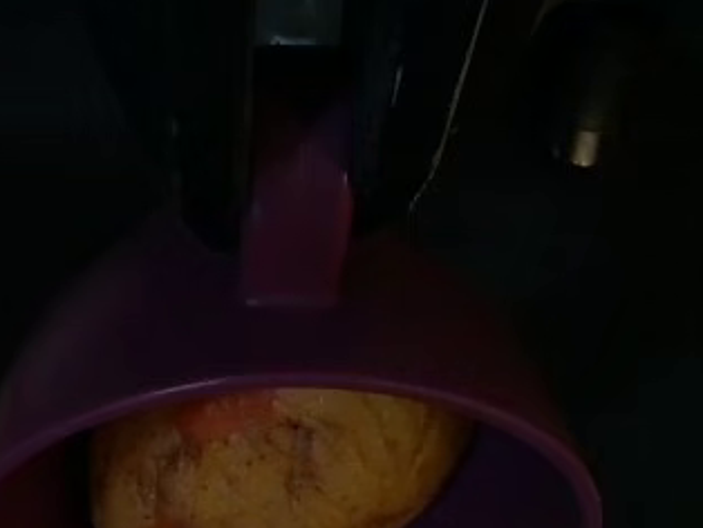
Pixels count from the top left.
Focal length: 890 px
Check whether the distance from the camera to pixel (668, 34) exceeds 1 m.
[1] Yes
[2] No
2
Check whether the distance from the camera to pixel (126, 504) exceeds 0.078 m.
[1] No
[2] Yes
2
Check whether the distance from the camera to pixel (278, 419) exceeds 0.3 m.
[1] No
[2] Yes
1
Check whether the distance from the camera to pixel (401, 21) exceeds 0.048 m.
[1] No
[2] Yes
2
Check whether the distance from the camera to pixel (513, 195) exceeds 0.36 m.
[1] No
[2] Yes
2
